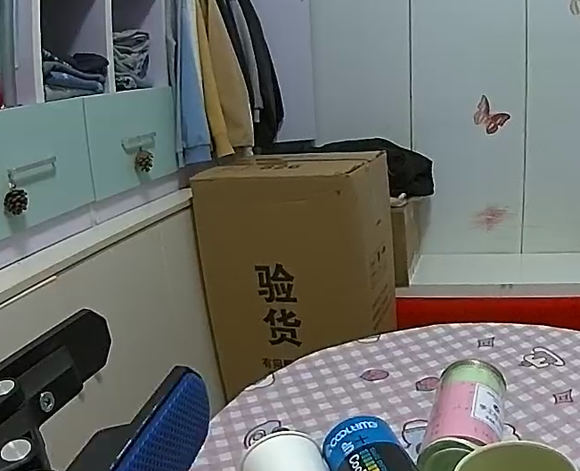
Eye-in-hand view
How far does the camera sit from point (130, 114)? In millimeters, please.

1314 mm.

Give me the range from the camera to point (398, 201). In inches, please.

63.7 in from the camera.

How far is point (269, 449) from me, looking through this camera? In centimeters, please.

It's about 41.6 cm away.

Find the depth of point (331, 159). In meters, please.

1.447 m or so.

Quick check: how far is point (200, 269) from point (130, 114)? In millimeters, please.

438 mm or so.

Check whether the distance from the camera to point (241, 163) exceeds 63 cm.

Yes.

